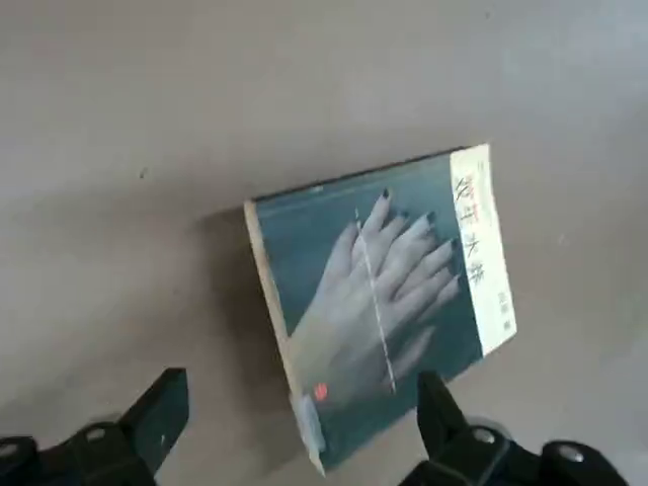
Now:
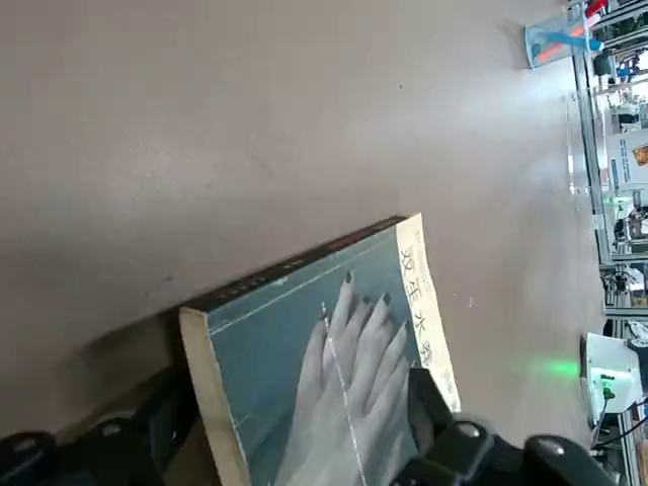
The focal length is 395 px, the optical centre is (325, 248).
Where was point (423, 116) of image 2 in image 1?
[517, 45]
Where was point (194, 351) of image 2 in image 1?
[252, 227]
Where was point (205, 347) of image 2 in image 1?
[256, 224]
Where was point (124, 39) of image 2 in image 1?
[219, 20]
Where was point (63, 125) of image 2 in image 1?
[183, 84]
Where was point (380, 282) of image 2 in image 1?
[425, 202]
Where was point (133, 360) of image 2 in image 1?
[223, 233]
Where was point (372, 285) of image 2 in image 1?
[414, 203]
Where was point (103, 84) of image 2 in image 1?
[206, 54]
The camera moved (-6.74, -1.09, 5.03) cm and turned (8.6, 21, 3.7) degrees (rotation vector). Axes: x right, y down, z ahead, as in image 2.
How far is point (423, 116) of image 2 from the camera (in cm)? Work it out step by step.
In image 1: (517, 45)
Lens distortion: small
Without the rotation = (517, 45) rotated by (-8.6, -21, -3.7) degrees = (343, 124)
Parallax in x = 343 - 423 = -80 px
Pixels from centre = 343 - 325 = 18 px
Depth = (focal length · move right - pixels from centre · move ahead) / parallax = (395 · (-6.74) - 18 · 5.03) / (-80) = (-2662.3 - 90.54) / (-80) = -2752.84 / (-80) = 34.4 cm
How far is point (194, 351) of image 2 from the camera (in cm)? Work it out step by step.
In image 1: (252, 227)
Lens distortion: small
Without the rotation = (252, 227) rotated by (-8.6, -21, -3.7) degrees = (83, 299)
Parallax in x = 83 - 194 = -111 px
Pixels from centre = 83 - 325 = -242 px
Depth = (focal length · move right - pixels from centre · move ahead) / parallax = (395 · (-6.74) - (-242) · 5.03) / (-111) = (-2662.3 - (-1217.26)) / (-111) = -1445.04 / (-111) = 13.0 cm
